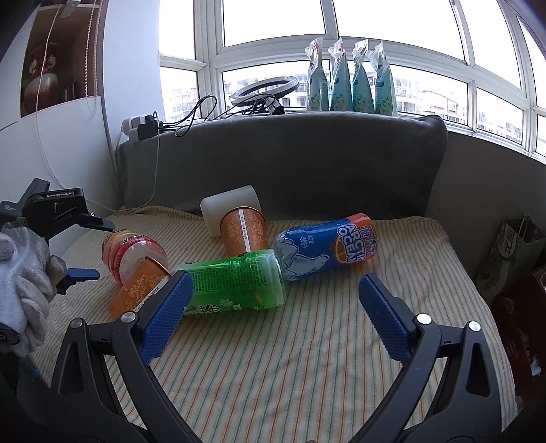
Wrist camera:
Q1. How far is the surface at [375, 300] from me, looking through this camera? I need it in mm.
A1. 86 millimeters.

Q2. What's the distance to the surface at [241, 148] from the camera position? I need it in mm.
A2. 400 millimeters.

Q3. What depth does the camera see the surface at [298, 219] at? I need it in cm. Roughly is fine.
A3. 44 centimeters.

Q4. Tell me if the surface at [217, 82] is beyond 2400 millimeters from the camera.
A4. No.

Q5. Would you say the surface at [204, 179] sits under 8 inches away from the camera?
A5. No.

